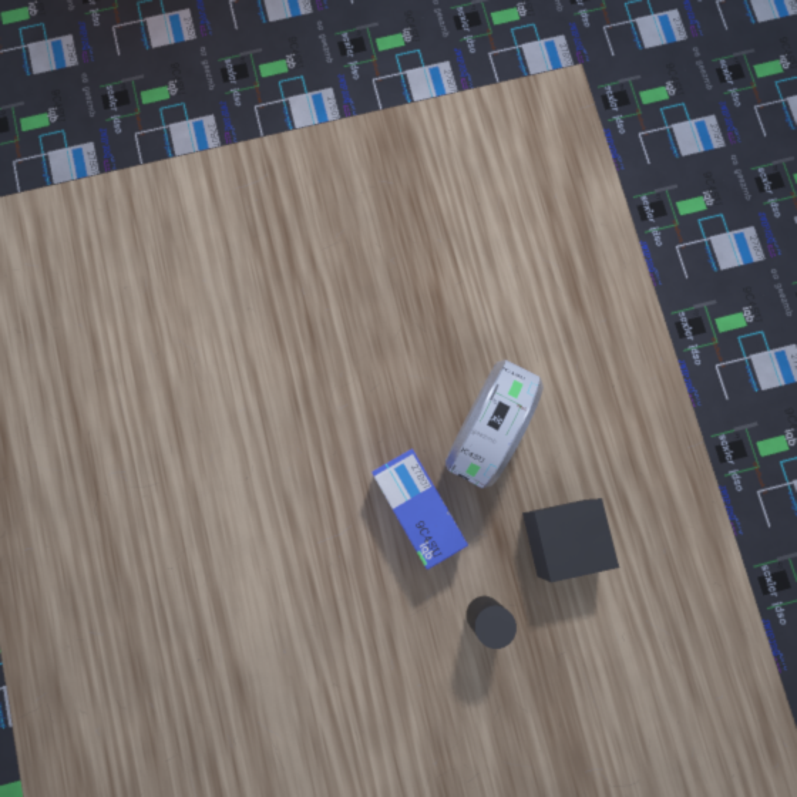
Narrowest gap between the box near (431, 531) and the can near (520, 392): 1.4 cm
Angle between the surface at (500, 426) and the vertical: 81°
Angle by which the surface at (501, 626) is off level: 0°
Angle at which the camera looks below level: 81°
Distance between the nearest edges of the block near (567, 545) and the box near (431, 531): 4.7 cm
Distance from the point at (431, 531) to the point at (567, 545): 9.0 cm
